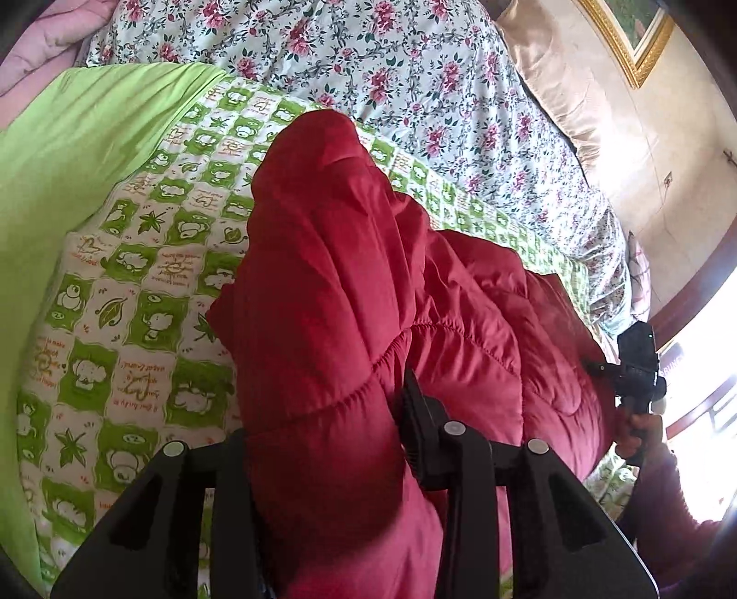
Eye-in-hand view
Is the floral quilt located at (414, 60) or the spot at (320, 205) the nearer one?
The spot at (320, 205)

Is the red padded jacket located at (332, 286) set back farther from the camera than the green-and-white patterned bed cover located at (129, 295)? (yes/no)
No

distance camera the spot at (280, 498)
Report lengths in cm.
6.0 cm

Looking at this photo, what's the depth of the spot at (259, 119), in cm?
31.9 cm

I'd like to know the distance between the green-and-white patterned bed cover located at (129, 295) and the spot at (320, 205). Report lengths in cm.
15.7 cm

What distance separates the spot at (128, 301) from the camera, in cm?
15.4 cm

